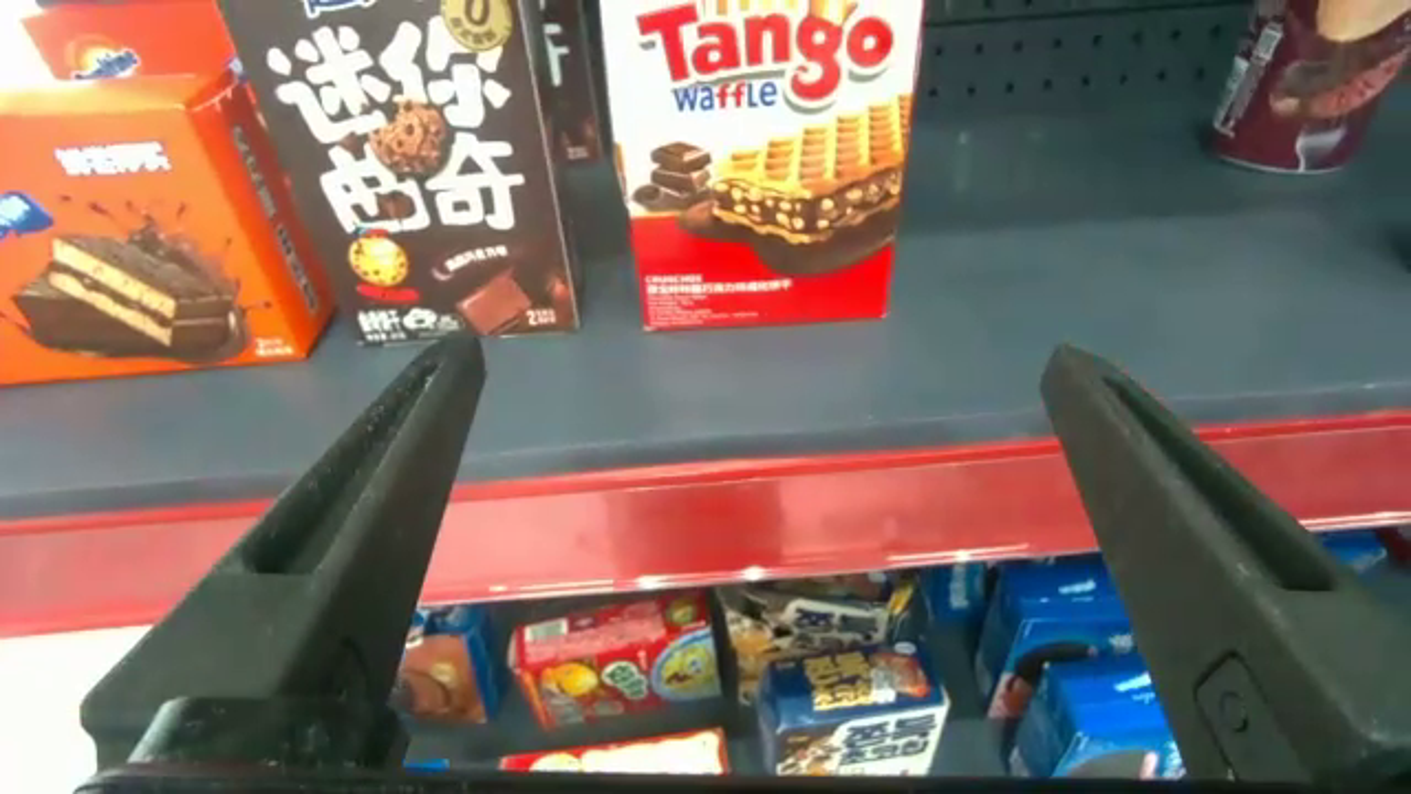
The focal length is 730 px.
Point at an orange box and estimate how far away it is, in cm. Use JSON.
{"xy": [122, 221], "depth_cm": 24.2}
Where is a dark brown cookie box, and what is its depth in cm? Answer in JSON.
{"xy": [417, 177], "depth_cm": 23.5}
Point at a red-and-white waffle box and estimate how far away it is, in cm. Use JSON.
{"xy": [766, 155], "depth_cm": 23.9}
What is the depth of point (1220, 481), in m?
0.09
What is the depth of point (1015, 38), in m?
0.44
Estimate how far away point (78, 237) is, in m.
0.24
